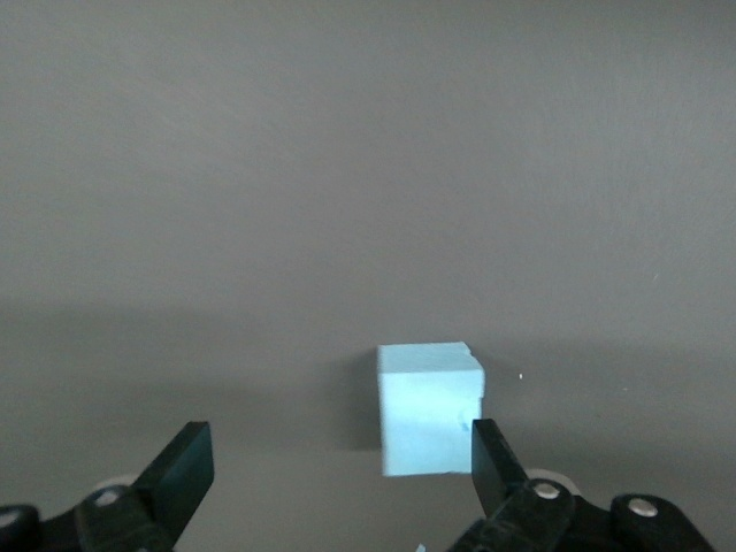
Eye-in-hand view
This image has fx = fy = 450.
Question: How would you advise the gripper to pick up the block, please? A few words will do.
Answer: Centre it, then gently grip opposite sides.

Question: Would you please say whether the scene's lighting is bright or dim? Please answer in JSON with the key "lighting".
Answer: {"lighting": "dim"}

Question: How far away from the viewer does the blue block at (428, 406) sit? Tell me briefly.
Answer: Somewhere near 26.3 centimetres.

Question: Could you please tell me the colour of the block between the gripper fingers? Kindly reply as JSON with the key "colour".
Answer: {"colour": "light blue"}

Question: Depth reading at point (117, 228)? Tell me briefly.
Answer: Roughly 30.7 centimetres.

